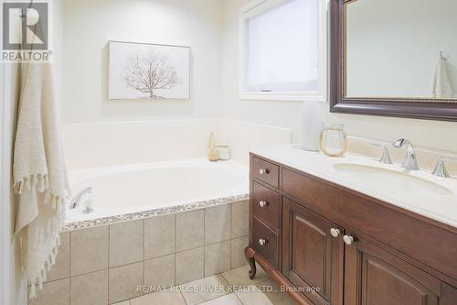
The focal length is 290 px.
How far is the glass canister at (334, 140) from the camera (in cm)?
166.9
